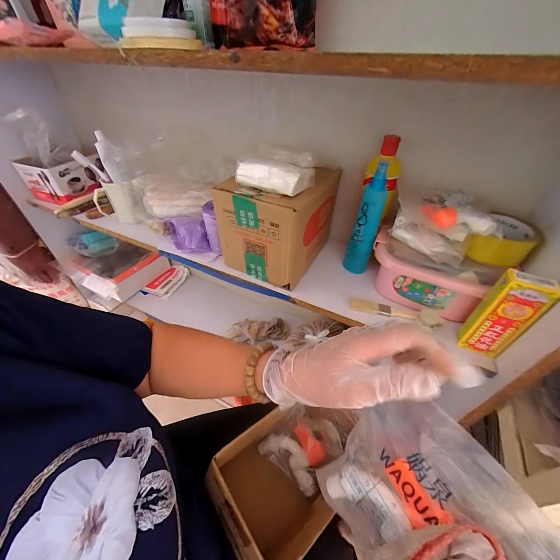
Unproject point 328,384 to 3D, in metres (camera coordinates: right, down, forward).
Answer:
(0.039, 0.085, 0.203)

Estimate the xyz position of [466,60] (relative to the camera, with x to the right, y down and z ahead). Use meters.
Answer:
(0.143, -0.168, 0.192)

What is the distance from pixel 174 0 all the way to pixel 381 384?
23.76 inches

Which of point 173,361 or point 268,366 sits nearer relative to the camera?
point 268,366

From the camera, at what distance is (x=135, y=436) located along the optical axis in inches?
8.15

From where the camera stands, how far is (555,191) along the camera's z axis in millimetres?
364

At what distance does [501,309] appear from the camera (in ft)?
1.05

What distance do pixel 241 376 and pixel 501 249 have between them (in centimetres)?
40.2

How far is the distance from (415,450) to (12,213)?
1.08 meters

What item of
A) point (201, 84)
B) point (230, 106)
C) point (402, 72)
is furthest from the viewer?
point (230, 106)

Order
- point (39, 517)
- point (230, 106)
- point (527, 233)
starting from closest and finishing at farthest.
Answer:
1. point (39, 517)
2. point (527, 233)
3. point (230, 106)

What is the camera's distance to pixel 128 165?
59.4 cm

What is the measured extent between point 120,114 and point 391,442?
86.9cm

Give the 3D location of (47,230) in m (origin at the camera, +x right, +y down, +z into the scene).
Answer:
(-0.739, -0.156, 0.796)

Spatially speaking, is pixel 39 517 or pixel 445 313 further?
pixel 445 313

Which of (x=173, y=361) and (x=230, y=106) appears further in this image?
(x=230, y=106)

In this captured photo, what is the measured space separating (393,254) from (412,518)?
0.33 m

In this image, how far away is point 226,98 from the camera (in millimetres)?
521

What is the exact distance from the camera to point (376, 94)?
0.45 meters

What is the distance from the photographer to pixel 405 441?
0.668 ft

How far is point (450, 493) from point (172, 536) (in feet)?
0.68

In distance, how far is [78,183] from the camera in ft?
2.31

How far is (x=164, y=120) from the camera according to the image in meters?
0.66
